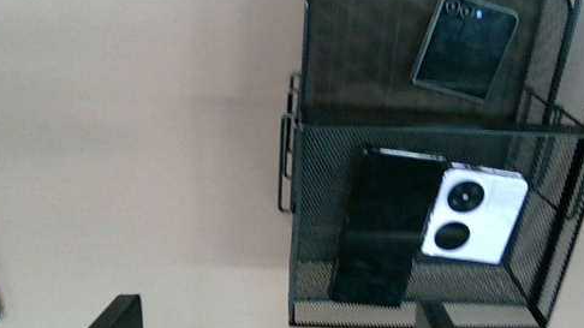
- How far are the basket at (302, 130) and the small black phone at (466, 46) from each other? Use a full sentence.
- A straight line from the basket at (302, 130) to the small black phone at (466, 46) would be 18.2 cm long.
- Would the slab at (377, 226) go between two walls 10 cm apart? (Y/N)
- Y.
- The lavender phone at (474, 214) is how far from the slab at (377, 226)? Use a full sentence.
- From the slab at (377, 226) to the lavender phone at (474, 214) it is 8.3 cm.
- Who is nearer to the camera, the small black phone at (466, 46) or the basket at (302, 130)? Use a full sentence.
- The small black phone at (466, 46) and the basket at (302, 130) differ in depth, and the closer of them is the basket.
